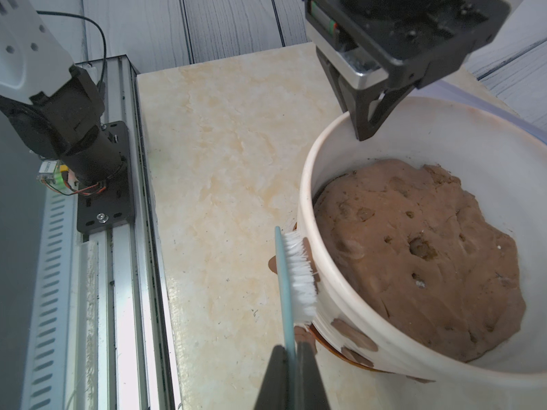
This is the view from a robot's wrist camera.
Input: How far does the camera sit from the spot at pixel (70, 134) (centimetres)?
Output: It's about 28.6 cm away.
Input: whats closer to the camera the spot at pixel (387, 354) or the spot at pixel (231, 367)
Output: The spot at pixel (387, 354) sits closer.
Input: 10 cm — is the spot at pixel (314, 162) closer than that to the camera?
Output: nope
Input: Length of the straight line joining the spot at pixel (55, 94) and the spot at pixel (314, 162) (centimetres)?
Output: Just about 29.0 cm.
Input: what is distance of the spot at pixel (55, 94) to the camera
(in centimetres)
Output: The depth is 26.4 cm.
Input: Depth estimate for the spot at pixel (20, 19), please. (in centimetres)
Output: Depth: 22.2 cm.
